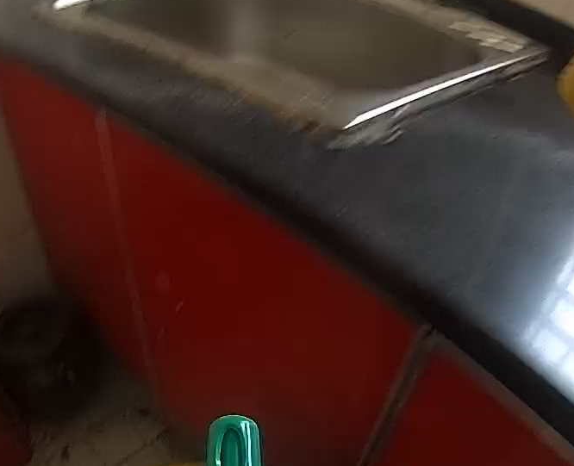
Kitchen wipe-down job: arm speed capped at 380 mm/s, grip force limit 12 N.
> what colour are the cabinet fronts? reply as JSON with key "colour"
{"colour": "red"}
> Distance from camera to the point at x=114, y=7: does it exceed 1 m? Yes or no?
no
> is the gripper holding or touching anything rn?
No, nothing can be seen held or touched by the gripper.
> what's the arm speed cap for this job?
The arm speed is capped at 380 mm/s.
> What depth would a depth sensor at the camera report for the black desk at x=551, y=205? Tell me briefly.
I'd say 0.313 m.
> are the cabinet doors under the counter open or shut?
The cabinet doors are shut.
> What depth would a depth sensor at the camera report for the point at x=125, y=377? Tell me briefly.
Close to 1.056 m.
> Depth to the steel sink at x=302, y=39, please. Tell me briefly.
About 0.727 m from the camera.
